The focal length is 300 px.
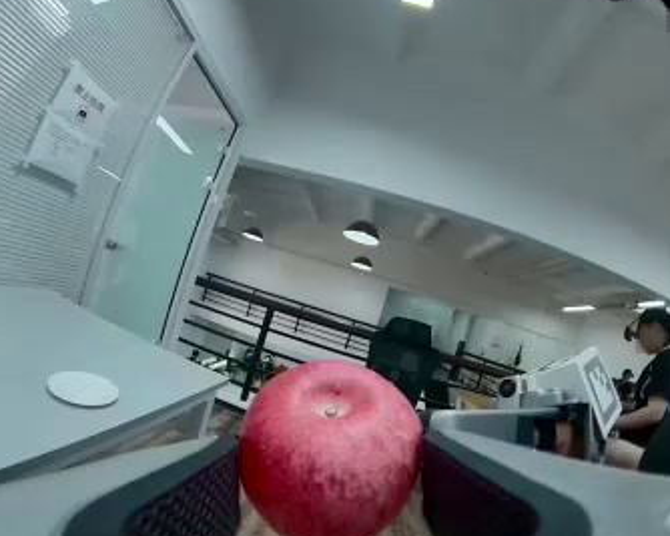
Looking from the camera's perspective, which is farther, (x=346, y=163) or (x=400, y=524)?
(x=346, y=163)

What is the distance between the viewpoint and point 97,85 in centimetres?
108.8

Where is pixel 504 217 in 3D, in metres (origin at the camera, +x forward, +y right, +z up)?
(2.427, 1.474, 0.454)

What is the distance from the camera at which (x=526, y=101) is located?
8.373 ft

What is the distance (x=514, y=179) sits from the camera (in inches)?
97.53

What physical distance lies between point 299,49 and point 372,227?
232.6 cm

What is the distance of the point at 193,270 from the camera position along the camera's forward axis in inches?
94.64

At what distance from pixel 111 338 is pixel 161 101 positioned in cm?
138.7

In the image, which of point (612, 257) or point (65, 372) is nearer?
point (65, 372)

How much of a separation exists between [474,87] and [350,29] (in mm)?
1313

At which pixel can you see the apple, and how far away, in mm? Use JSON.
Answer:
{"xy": [331, 454], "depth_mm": 78}

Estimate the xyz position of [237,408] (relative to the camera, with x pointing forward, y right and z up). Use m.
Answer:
(2.332, -0.827, -1.178)

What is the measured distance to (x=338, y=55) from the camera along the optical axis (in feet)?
8.970

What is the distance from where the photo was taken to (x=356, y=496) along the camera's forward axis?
0.238ft

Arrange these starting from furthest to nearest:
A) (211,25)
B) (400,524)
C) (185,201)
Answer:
(185,201) → (211,25) → (400,524)

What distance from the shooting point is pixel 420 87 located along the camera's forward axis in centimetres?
263.5

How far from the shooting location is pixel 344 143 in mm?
2601

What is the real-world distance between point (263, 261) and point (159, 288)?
2857mm
